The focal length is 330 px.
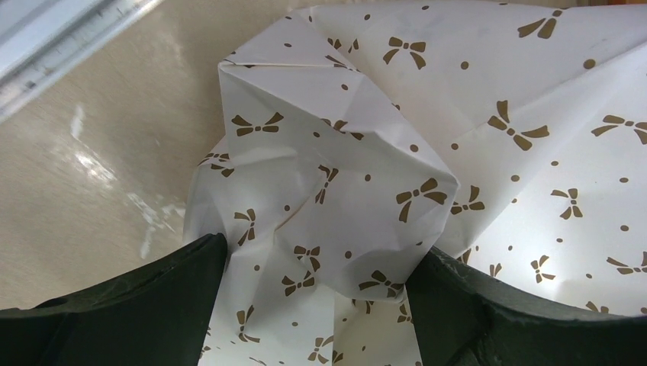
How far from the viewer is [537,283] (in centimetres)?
14.5

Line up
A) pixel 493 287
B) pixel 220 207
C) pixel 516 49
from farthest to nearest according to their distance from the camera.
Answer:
pixel 220 207 → pixel 516 49 → pixel 493 287

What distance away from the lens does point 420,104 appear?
4.56 inches

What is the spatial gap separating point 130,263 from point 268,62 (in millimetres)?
125

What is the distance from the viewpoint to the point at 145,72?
5.47 inches

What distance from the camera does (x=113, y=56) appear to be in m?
0.134

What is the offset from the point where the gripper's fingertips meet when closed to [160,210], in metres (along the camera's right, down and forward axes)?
(-0.075, -0.012, 0.012)

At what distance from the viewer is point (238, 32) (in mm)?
143

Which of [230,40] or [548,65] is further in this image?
[230,40]

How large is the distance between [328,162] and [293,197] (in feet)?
0.062

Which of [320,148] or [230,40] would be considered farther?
[230,40]

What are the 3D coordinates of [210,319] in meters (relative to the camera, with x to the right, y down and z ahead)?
(-0.047, 0.054, 0.131)

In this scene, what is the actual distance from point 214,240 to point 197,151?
0.048 m

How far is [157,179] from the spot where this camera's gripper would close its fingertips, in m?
0.079

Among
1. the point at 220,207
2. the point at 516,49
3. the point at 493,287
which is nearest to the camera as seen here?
the point at 493,287

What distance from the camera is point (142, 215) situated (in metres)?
0.158

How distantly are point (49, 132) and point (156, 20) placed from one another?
2.56 inches

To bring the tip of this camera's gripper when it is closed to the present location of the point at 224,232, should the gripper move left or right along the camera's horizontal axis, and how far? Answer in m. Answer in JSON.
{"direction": "left", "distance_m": 0.033}

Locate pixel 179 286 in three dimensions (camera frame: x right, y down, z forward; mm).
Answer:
(-46, 31, 101)

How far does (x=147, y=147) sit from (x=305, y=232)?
3.46 inches

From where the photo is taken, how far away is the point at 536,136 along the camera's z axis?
4.10 inches

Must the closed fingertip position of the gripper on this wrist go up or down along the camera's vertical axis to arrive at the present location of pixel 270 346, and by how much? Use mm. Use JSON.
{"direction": "down", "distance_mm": 43}

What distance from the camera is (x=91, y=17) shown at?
0.480 ft

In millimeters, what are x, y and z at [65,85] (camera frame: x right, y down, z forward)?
(-107, -41, 133)

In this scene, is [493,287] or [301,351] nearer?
[493,287]

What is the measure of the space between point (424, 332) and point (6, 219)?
18.1 cm

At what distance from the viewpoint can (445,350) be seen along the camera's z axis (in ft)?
0.310
